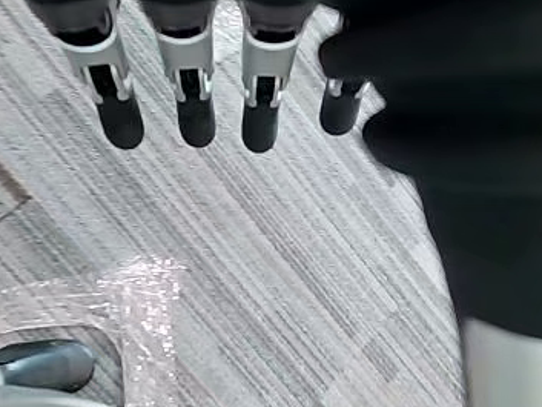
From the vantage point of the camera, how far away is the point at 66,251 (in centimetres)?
54.6

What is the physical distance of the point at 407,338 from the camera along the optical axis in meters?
0.700

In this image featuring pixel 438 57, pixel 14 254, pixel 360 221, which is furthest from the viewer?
pixel 360 221

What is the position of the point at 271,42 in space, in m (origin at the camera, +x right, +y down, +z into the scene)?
(0.000, -0.049, 0.143)

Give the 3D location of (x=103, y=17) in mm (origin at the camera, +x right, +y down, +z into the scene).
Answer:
(-41, -46, 111)

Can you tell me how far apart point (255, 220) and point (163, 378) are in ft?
0.768

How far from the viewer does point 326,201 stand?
66.7 centimetres

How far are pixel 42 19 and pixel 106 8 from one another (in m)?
0.015

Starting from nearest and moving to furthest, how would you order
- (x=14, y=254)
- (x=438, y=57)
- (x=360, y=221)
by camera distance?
(x=438, y=57), (x=14, y=254), (x=360, y=221)

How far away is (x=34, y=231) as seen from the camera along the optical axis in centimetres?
53.7

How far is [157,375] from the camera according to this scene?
1.840ft

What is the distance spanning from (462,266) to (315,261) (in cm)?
58.6

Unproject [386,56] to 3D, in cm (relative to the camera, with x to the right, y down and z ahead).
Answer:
(1.5, -1.9, 6.3)

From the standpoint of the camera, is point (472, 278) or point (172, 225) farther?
point (172, 225)

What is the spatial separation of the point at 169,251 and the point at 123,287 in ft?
0.239

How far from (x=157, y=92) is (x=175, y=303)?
275 mm

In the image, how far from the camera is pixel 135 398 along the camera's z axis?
0.550 metres

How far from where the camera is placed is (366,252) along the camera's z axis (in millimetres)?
685

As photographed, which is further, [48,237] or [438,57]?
[48,237]

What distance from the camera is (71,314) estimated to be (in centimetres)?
53.8

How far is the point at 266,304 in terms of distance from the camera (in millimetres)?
621

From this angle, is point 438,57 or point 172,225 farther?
point 172,225

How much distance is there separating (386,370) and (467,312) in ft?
2.161
